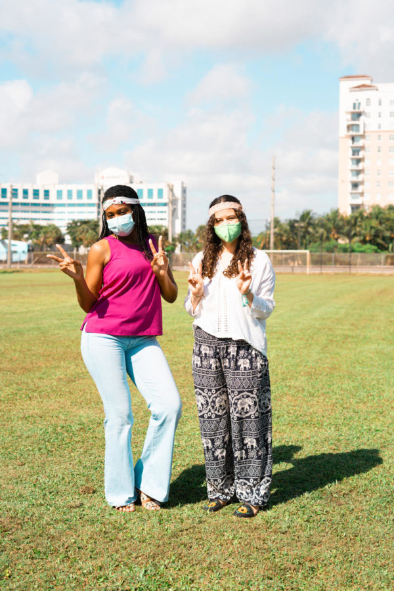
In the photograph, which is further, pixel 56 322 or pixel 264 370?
pixel 56 322

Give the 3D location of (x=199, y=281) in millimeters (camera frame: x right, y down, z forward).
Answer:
(14, -89, 3662)

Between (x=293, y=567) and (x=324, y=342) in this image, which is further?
(x=324, y=342)

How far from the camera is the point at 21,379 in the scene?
8.16 meters

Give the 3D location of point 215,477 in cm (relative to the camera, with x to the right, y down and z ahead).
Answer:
(12, 119, 382)

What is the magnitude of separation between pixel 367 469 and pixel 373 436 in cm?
102

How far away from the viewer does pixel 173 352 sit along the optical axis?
10.4 meters

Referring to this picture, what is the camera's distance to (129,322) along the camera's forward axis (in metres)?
3.65

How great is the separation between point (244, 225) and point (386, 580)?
217 cm

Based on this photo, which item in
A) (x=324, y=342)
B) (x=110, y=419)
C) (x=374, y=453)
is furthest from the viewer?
(x=324, y=342)

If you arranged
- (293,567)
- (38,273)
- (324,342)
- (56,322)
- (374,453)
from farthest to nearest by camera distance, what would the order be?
(38,273), (56,322), (324,342), (374,453), (293,567)

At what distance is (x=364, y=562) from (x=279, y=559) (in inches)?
18.0

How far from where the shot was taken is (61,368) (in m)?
9.01

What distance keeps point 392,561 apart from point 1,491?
2.65m

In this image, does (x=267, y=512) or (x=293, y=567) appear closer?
(x=293, y=567)

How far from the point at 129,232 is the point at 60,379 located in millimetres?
4998

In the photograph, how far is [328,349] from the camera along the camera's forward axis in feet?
35.8

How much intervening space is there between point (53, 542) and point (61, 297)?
20655 mm

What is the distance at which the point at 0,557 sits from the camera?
10.4 ft

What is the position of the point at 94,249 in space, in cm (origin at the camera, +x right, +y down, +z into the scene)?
(-64, -29, 366)

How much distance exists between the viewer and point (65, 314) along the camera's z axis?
17.0 m

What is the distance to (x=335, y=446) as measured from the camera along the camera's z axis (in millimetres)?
5289

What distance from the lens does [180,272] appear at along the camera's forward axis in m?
54.7
